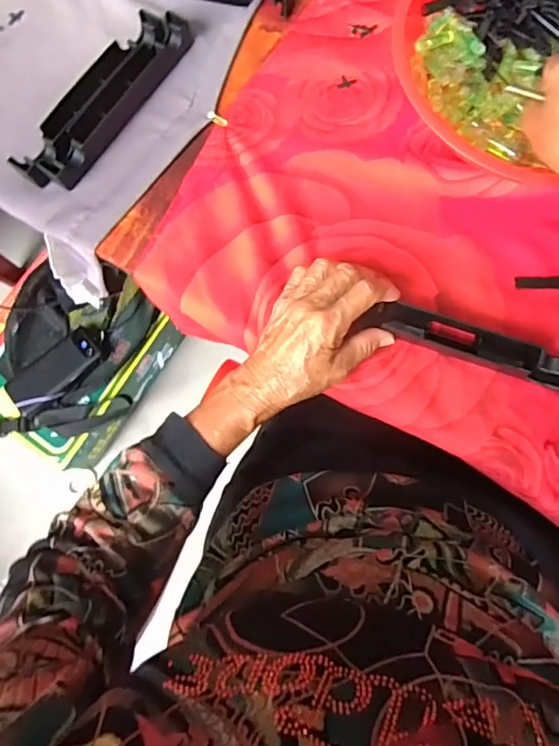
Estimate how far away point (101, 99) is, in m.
0.463
